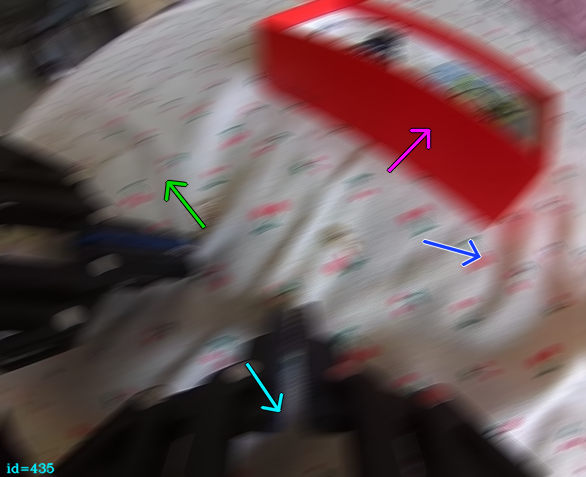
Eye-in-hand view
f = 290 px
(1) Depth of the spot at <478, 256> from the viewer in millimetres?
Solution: About 125 mm
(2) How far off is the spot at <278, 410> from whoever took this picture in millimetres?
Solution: About 67 mm
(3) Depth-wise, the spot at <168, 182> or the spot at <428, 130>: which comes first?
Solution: The spot at <428, 130>
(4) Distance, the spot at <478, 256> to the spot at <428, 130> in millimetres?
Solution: About 67 mm
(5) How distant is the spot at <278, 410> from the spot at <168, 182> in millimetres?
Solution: About 137 mm
